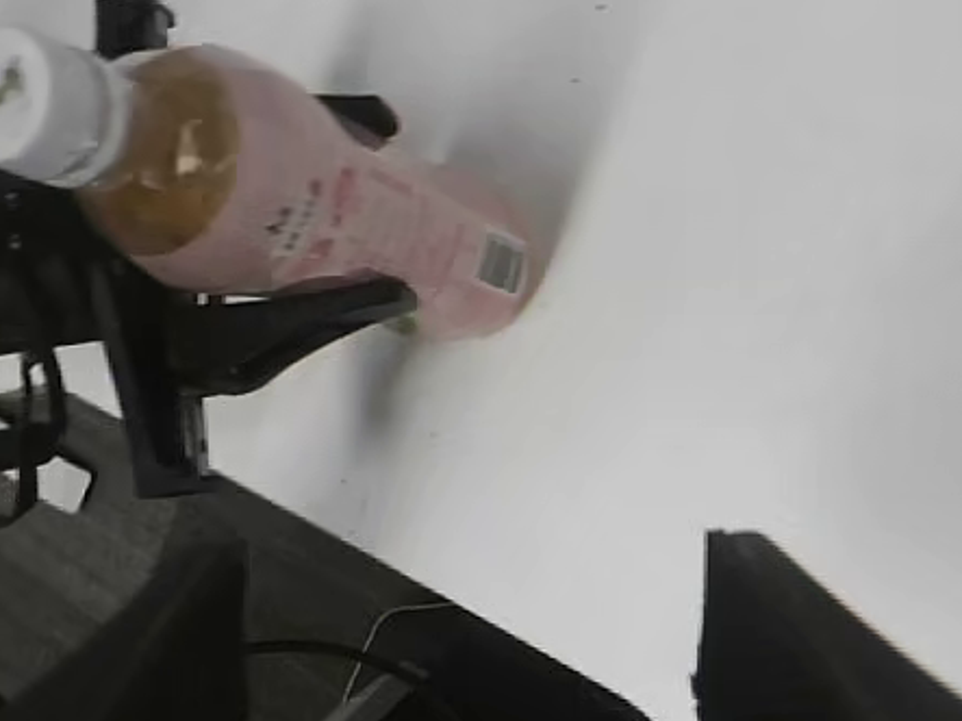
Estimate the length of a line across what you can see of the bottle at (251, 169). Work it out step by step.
Physical span ≈ 5.3 cm
Opposite edges: (186, 287), (297, 88)
Span in pixels = √((297 - 186)² + (287 - 88)²) = 228 px
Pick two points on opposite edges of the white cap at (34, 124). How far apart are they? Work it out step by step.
Physical span ≈ 2.5 cm
Opposite edges: (18, 175), (62, 43)
Span in pixels = √((62 - 18)² + (175 - 43)²) = 139 px
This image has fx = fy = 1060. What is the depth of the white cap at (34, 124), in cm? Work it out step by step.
Distance = focal length · physical span / span in pixels = 1060 · 2.5 / 139 = 19.1 cm
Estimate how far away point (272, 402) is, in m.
0.451
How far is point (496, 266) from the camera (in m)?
0.338
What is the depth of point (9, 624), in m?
1.645
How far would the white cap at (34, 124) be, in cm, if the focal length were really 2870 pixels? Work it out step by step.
Distance = focal length · physical span / span in pixels = 2870 · 2.5 / 139 = 51.6 cm
